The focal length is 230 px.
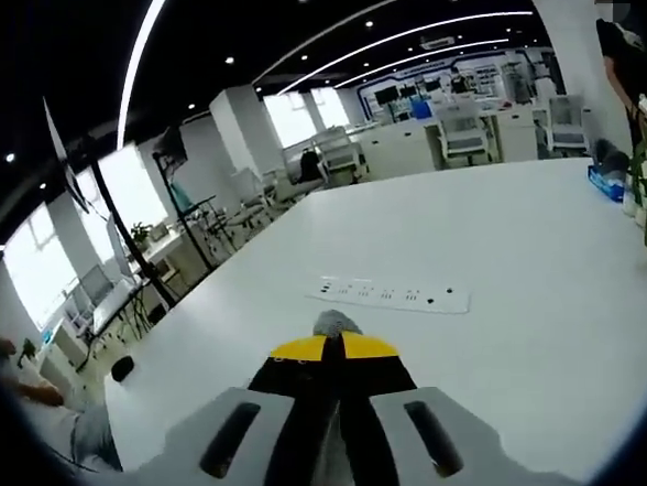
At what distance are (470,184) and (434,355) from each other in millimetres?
522

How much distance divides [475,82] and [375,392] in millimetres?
6479

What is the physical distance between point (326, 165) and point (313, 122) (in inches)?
144.42

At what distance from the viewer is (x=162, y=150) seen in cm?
150.0

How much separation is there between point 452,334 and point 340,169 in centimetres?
267.6

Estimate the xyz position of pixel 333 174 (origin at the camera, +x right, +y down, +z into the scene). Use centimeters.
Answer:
(12.8, -83.5, 277.5)

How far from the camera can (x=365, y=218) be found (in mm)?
642

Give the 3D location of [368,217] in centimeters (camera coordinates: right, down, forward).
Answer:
(12.4, -7.0, 64.0)

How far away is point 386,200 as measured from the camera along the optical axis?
2.268ft

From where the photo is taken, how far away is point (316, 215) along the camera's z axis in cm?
82.3

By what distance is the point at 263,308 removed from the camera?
0.461 metres

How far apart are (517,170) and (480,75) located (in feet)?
20.253

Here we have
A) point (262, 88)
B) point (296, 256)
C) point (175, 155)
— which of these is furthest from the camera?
point (262, 88)

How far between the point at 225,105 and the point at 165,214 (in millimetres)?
2435

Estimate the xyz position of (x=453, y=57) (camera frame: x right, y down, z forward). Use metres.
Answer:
(3.367, -4.698, 3.843)

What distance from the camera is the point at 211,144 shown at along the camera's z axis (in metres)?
4.371

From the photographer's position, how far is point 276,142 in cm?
443.6

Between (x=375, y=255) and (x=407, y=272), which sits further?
(x=375, y=255)

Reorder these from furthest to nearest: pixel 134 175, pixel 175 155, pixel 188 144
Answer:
1. pixel 188 144
2. pixel 134 175
3. pixel 175 155

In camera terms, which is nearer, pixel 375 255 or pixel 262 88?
pixel 375 255

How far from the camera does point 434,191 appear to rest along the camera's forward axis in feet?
2.020

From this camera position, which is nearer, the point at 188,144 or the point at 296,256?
the point at 296,256

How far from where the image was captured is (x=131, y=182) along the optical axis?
10.648 feet
